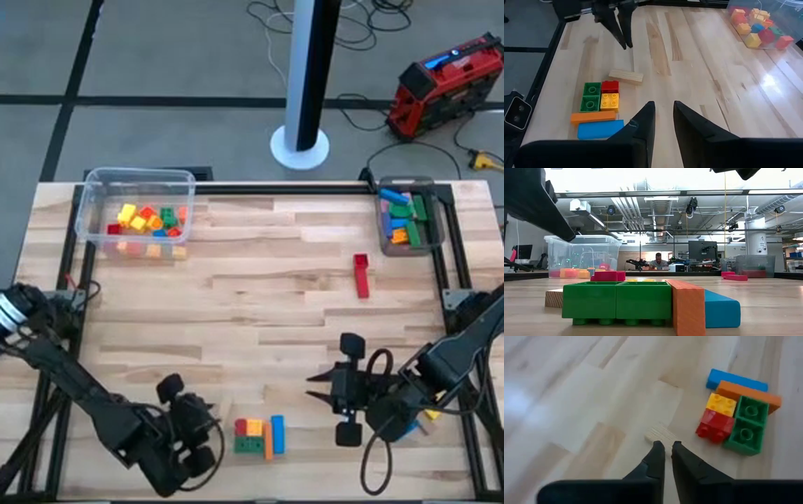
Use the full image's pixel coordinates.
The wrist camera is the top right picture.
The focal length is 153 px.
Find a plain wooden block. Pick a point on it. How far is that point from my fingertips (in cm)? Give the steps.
Where the fingertips would meet: at (667, 109), depth ≈ 10.9 cm
Plain wooden block: at (626, 76), depth ≈ 34.1 cm
Forward = object depth − fingertip depth = 34.1 − 10.9 = 23.2 cm
Right of the fingertips ≈ -7.0 cm
Down from the fingertips ≈ -3.5 cm
Distance = √(forward² + right² + down²) = √(23.2² + (-7.0)² + (-3.5)²) = 24.5 cm
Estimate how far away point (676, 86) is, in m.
0.344
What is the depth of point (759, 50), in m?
0.458
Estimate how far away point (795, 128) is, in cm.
31.0
